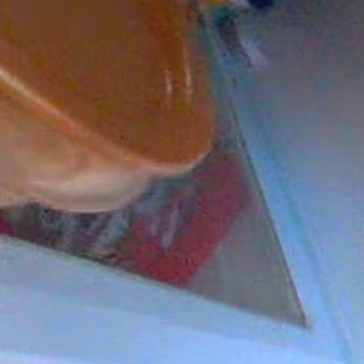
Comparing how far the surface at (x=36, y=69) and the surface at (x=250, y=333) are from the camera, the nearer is the surface at (x=36, y=69).
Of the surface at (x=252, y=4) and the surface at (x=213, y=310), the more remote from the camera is the surface at (x=252, y=4).
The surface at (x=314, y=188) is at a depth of 16.3in.
